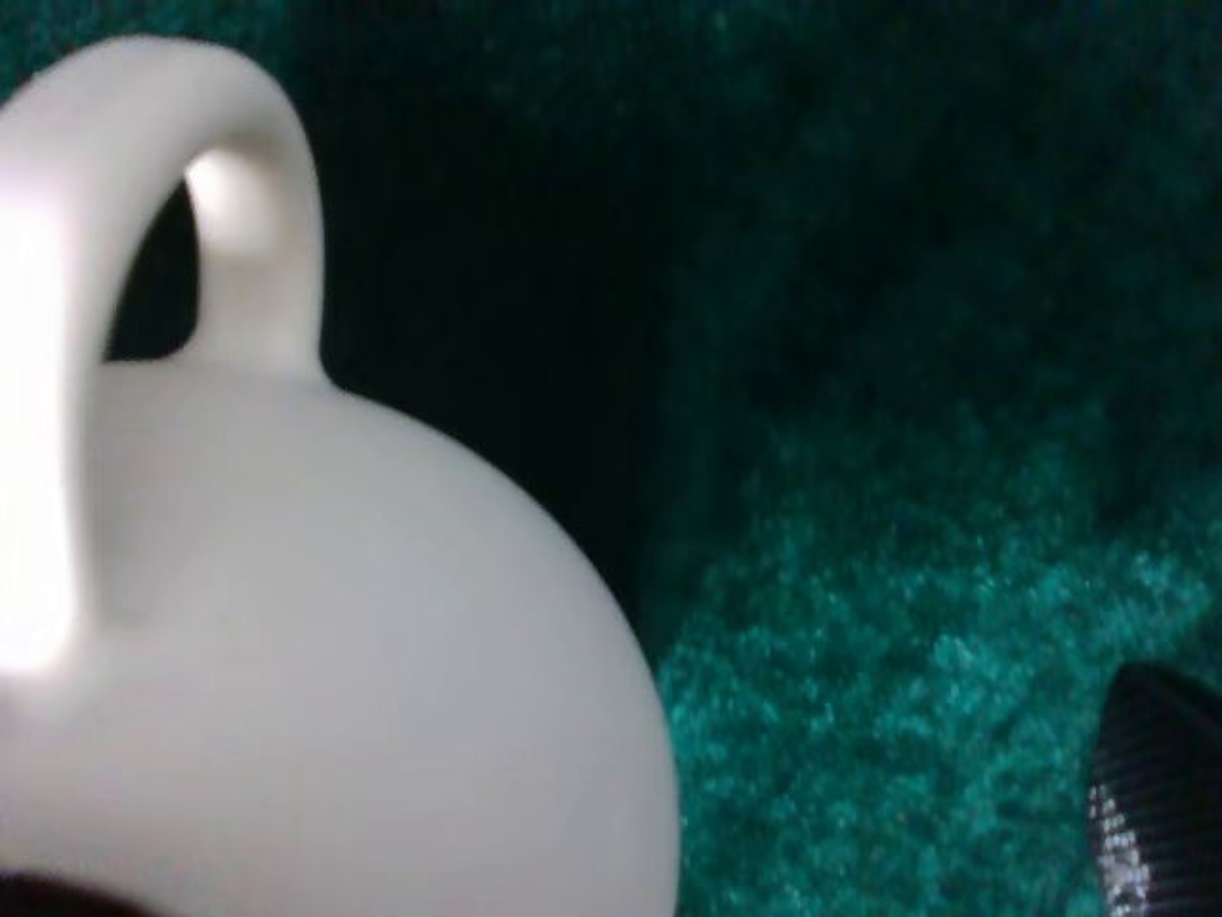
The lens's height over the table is 5.0 inches.
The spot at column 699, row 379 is 0.0 inches above the table.
